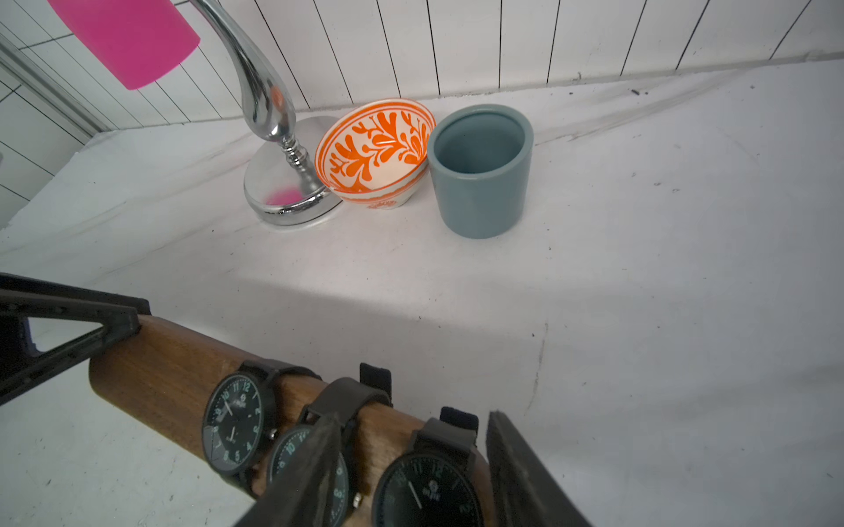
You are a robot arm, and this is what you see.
[request] In a depth visualization where nearer surfaces are drawn brighter, which would appear darker, the chunky black watch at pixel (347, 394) or the grey cup?
[reply] the grey cup
[request] If the grey cup were perfectly sharp in this shot, would any blur on the chunky black watch come from it being in front of the focus or behind the focus?
[reply] in front of the focus
[request] In a mirrored copy of the camera image, which side of the chunky black watch would the grey cup appear on: left or right?
[reply] left
[request] After the wrist spins the camera 360 degrees about its viewing axis, where does the wooden stand at pixel (156, 376) appear, right or left?
[reply] left
[request] If the frame stays fixed, which way must the picture move to put the wooden stand at pixel (156, 376) in the centre, right or left?
[reply] right
[request] Moving from the chunky black watch to the grey cup, does the horizontal pixel coordinate increase?
[reply] yes
